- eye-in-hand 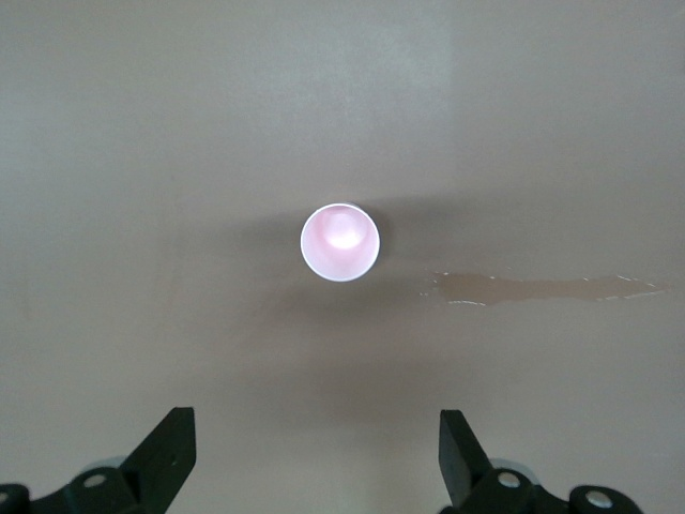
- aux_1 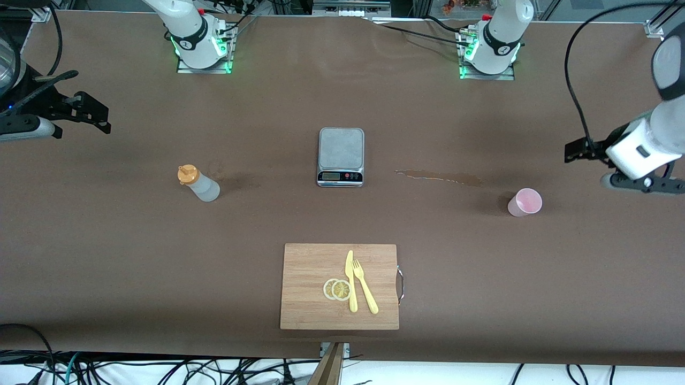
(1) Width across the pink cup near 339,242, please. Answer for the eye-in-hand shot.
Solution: 9 centimeters
